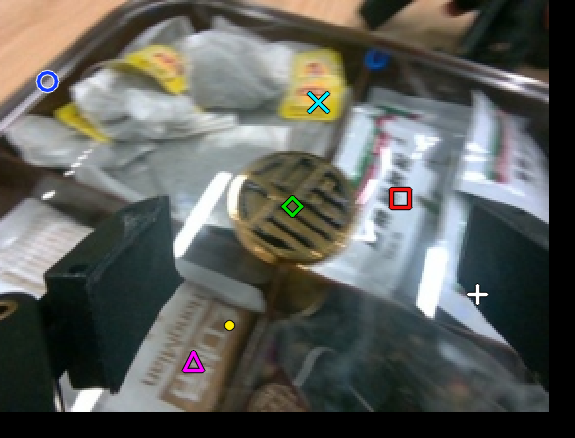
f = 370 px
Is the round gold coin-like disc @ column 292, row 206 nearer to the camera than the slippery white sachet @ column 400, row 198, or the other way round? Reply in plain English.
Between the slippery white sachet @ column 400, row 198 and the round gold coin-like disc @ column 292, row 206, the one closer to the camera is the round gold coin-like disc.

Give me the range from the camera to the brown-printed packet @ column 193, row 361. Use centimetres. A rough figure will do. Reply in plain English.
In this image, the depth of the brown-printed packet @ column 193, row 361 is roughly 13 centimeters.

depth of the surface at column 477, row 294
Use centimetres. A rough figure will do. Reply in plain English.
The scene depth at the surface at column 477, row 294 is 9 centimeters.

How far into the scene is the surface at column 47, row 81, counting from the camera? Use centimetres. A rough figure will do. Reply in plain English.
The z-distance from the camera to the surface at column 47, row 81 is 16 centimeters.

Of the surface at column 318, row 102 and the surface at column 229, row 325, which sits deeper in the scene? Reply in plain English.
Of the surface at column 318, row 102 and the surface at column 229, row 325, the one sitting further away is the surface at column 318, row 102.

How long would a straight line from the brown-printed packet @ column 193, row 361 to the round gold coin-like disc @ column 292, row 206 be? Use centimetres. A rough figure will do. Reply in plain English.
A straight line from the brown-printed packet @ column 193, row 361 to the round gold coin-like disc @ column 292, row 206 would be 7 centimeters long.

